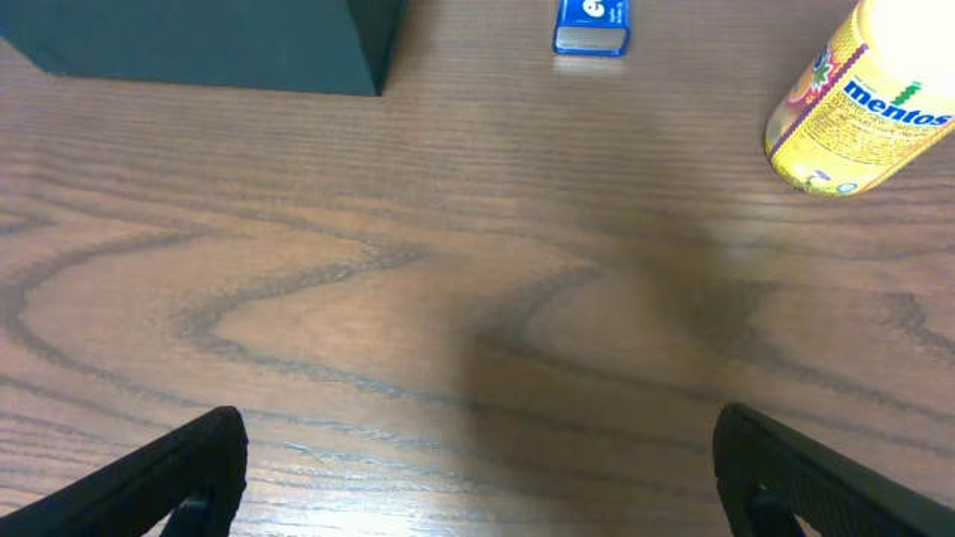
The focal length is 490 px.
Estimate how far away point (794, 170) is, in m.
0.221
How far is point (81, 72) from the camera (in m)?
0.273
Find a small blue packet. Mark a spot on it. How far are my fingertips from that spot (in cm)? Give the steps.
Where the fingertips would meet: pixel (472, 444), depth ≈ 9.5 cm
Small blue packet: pixel (591, 32), depth ≈ 25.1 cm
Ahead = object depth − fingertip depth = 25.1 − 9.5 = 15.6 cm
Right of the fingertips ≈ 6.2 cm
Down from the fingertips ≈ -15.7 cm
Total distance = √(ahead² + right² + down²) = √(15.6² + 6.2² + (-15.7)²) = 23.0 cm
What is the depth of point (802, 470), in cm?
6.9
